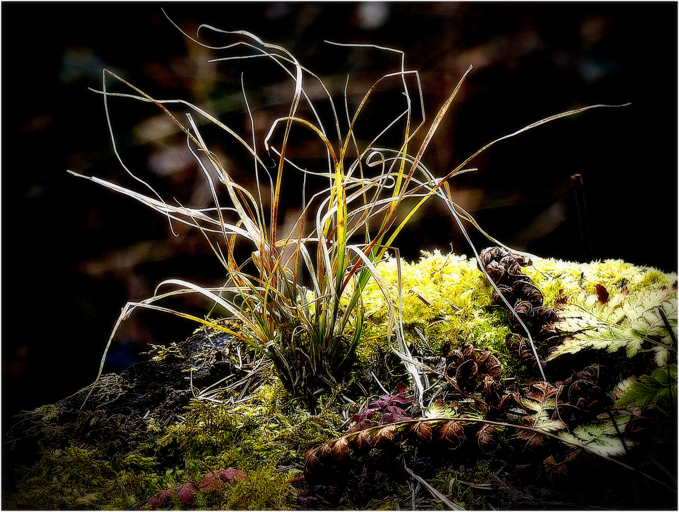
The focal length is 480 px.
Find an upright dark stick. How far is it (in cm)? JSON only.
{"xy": [582, 216], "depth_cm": 33.6}
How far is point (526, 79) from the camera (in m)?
0.420
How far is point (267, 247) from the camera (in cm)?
28.5
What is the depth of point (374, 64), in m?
0.412
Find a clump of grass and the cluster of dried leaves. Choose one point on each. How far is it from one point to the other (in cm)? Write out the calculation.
Clump of grass: at (321, 224), depth ≈ 28.1 cm
Cluster of dried leaves: at (519, 302), depth ≈ 31.4 cm
Difference across the image ≈ 13.8 cm
Depth difference = 31.4 - 28.1 = 3.3 cm
Distance = sqrt(difference across the image^2 + depth difference^2) = sqrt(13.8^2 + 3.3^2) = 14.2 cm
